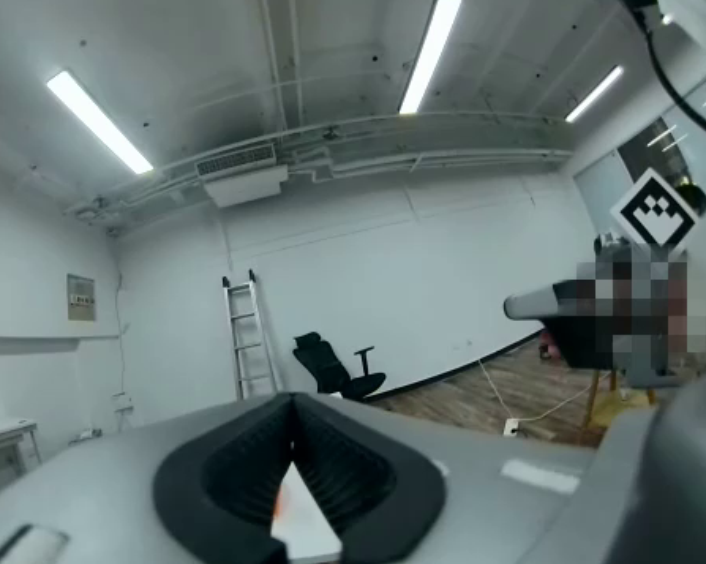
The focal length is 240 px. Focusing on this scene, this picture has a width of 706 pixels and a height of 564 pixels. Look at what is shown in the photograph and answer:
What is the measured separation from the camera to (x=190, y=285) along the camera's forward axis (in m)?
2.337

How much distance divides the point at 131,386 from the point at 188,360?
0.898m

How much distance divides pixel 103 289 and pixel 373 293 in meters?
3.280

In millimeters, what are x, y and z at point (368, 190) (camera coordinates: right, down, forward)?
(235, -1182, 3029)

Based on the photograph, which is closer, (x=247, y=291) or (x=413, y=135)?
(x=247, y=291)

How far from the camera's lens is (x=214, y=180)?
199.8cm

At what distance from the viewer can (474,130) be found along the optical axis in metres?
3.195

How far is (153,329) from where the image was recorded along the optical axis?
7.000 feet

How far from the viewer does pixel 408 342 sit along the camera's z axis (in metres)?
2.788

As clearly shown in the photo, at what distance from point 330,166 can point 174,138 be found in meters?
1.678

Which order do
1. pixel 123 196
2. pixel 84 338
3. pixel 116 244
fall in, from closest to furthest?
pixel 84 338, pixel 123 196, pixel 116 244

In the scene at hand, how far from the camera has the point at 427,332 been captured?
9.372 ft

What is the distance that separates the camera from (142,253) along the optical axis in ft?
7.339

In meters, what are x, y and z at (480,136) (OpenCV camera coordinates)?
(2.007, -2.112, 3.211)

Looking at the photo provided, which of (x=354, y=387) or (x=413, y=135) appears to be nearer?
(x=354, y=387)

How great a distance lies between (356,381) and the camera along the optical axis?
7.291ft

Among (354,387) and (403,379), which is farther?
(403,379)

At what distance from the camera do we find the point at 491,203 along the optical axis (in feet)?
11.125

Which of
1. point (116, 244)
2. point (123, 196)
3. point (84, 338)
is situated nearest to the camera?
point (84, 338)

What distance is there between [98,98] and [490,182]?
15.785 feet

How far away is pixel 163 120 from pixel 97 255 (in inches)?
71.68

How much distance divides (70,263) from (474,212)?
5.063 meters

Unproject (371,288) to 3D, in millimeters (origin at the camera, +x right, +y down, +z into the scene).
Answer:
(222, 73, 2805)
